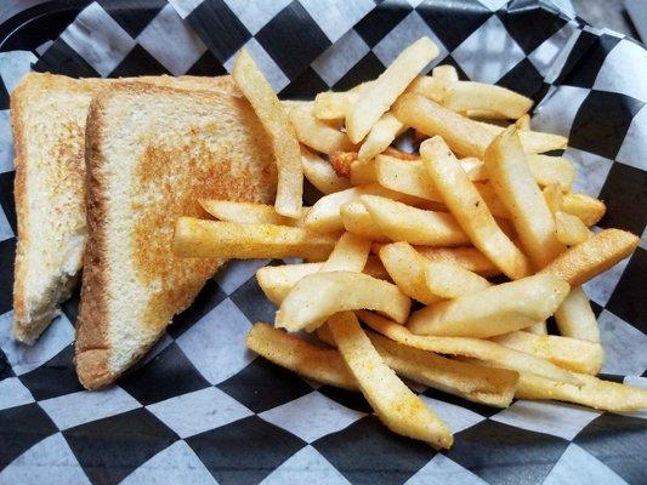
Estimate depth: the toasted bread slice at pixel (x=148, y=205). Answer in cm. Somewhere near 36 centimetres.
